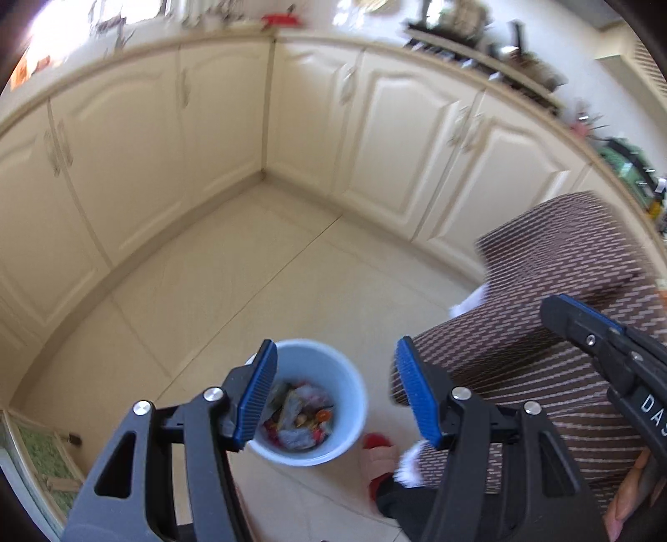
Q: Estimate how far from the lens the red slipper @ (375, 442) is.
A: The camera is 58.2cm from the red slipper @ (375, 442).
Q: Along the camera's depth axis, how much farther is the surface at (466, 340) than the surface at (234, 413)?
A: Just about 24.1cm.
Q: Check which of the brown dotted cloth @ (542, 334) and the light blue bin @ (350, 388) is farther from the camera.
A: Farther: the light blue bin
